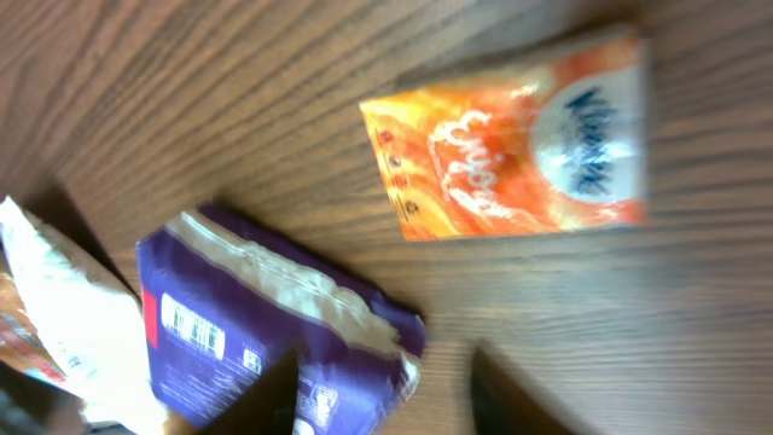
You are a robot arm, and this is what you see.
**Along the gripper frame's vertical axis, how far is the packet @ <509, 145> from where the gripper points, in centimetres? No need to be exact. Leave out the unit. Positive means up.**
4

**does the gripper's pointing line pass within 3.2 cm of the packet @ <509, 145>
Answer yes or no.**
No.

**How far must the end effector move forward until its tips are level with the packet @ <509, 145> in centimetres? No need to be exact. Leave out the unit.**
4

